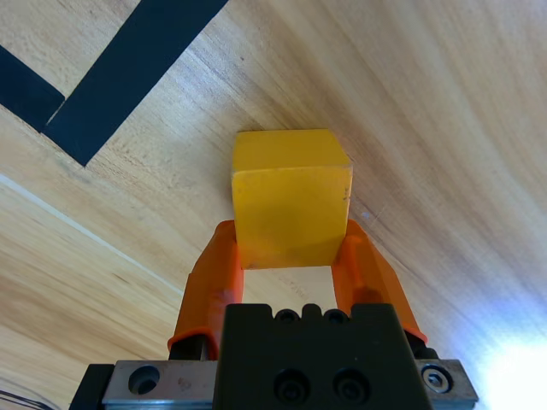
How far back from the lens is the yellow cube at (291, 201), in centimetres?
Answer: Approximately 11.3 centimetres.
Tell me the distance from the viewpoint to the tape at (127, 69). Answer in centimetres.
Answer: Approximately 12.3 centimetres.
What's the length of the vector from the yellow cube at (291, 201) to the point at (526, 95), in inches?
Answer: Approximately 4.2 inches.
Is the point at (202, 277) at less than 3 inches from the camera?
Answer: No.
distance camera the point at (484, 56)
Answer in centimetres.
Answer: Approximately 12.6 centimetres.
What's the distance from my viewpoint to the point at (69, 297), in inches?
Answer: Approximately 7.1 inches.
